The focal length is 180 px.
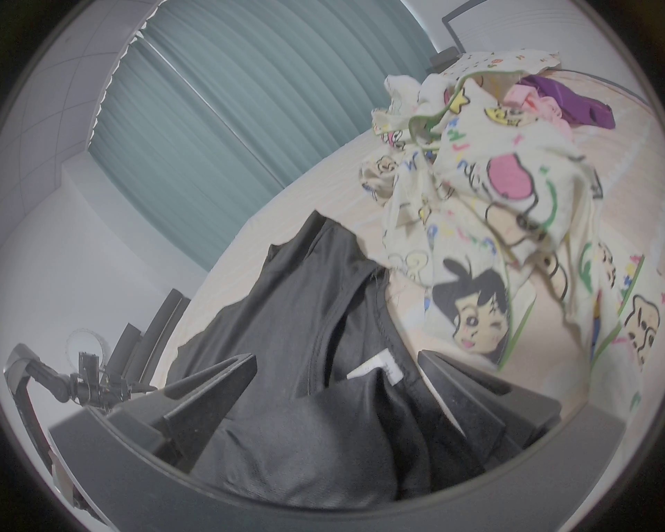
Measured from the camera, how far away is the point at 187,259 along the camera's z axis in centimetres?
202.5

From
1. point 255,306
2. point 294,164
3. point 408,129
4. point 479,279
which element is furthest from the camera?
point 294,164

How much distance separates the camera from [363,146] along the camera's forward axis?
1.945 ft

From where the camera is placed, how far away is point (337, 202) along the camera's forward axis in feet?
1.11

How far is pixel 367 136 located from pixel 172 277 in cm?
250.5

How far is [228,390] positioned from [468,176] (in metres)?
0.16

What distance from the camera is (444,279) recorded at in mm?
74

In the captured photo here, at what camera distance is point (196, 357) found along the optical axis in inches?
10.35

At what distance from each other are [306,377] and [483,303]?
0.401ft

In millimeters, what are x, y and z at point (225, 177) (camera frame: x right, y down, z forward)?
(-996, -833, 1426)

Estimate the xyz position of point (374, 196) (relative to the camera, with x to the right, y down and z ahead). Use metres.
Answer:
(0.056, -0.089, 0.219)

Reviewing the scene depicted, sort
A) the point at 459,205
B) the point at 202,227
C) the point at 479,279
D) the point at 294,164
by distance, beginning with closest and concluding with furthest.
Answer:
the point at 479,279 → the point at 459,205 → the point at 294,164 → the point at 202,227

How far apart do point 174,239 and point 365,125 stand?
2.55 meters

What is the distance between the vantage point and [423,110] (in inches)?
4.53

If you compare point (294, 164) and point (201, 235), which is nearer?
point (294, 164)

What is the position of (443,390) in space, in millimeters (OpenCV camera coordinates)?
(49, 55, 62)

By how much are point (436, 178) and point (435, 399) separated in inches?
5.66

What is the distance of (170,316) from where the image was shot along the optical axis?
149.5 cm

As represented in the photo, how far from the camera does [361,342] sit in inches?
4.74

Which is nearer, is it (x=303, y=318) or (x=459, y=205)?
(x=459, y=205)

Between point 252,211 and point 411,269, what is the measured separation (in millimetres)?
1859

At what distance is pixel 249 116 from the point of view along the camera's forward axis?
1079mm

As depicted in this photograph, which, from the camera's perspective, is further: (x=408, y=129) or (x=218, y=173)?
(x=218, y=173)
